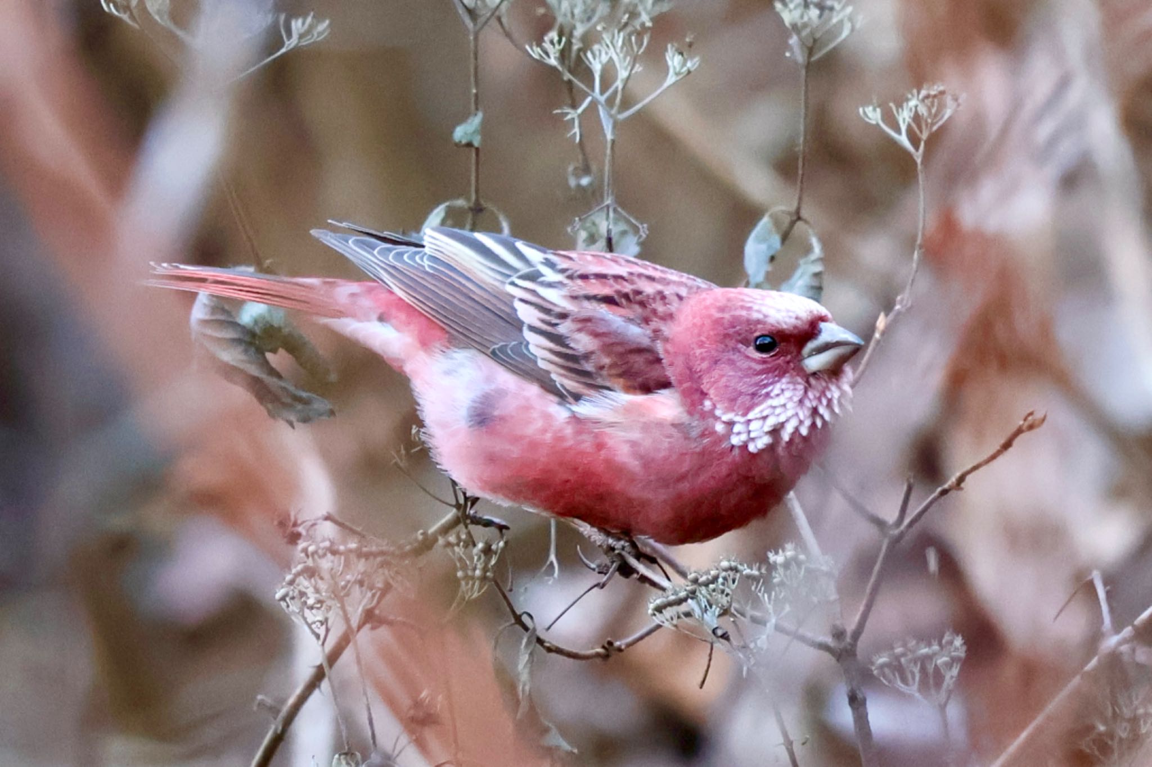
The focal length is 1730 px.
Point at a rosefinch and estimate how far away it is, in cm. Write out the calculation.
Location: (585, 376)
Endpoints: (159, 267), (822, 439)
Apparent span = sqrt((822 - 159)^2 + (439 - 267)^2) = 685 px
Physical span ≈ 14.4 cm
Distance from the camera = focal length * physical span / apparent span = 1730 * 14.4 / 685 = 36.4 cm
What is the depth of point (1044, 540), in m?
0.412
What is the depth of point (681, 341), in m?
0.364
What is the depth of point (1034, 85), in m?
0.425
